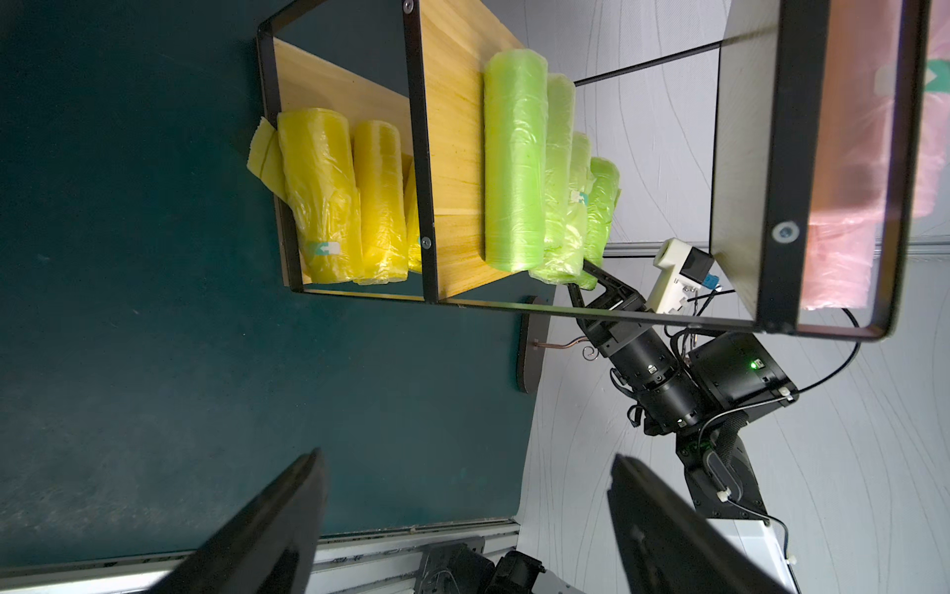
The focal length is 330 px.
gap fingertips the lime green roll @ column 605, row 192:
35 centimetres
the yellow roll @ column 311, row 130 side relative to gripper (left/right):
left
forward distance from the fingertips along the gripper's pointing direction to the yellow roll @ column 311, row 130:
21 centimetres
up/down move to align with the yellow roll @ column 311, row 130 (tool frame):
7 centimetres up
